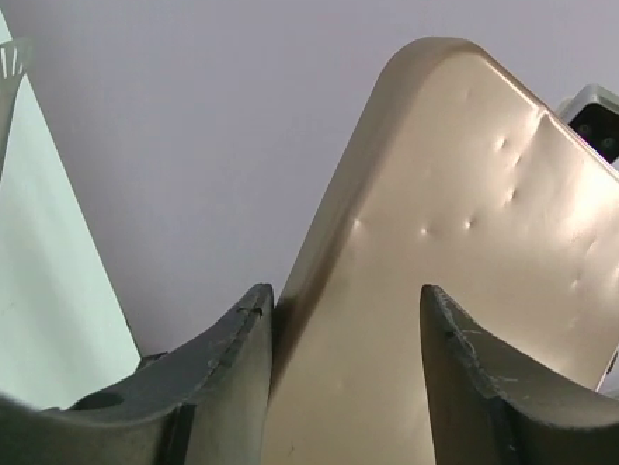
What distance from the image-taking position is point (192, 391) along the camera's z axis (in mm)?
80

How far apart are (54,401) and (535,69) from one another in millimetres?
706

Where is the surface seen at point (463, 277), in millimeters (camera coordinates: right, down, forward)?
(49, 14, 170)

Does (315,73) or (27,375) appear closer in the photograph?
(27,375)

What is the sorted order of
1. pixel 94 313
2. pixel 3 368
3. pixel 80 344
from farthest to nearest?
pixel 94 313 > pixel 80 344 > pixel 3 368

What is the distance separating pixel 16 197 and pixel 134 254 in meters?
0.25

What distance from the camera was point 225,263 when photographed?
31.95 inches

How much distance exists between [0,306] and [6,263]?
1.79 inches

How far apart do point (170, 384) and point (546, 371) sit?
0.191 ft

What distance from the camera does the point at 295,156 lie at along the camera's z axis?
769 mm

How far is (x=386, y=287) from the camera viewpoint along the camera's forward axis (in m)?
0.15

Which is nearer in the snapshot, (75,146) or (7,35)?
(7,35)

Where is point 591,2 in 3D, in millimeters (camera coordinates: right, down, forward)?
(386, -316, 715)

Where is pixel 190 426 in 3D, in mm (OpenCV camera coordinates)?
(-14, 23, 68)

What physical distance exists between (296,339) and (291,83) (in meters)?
0.64

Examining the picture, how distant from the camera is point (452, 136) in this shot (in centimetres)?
15.7

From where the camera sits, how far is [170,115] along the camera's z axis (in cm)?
75.2

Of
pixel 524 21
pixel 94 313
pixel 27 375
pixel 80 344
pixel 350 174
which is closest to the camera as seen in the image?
pixel 350 174

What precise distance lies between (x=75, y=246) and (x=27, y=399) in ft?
0.69

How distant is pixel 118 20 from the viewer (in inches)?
28.29

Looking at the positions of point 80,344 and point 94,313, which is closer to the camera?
point 80,344

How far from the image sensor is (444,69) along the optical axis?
0.15 metres

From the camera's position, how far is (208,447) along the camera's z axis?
0.08 meters
